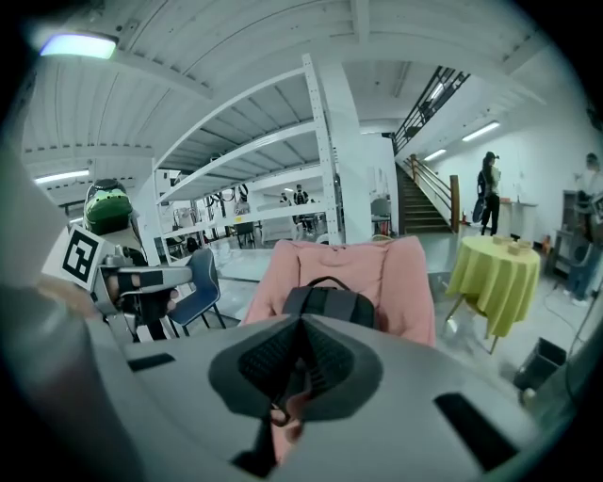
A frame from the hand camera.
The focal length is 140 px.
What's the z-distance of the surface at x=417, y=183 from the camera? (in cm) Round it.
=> ~350 centimetres.
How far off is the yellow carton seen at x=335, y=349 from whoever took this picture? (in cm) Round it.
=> The camera can't see the yellow carton from here.
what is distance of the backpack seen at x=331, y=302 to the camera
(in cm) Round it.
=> ~36 centimetres.
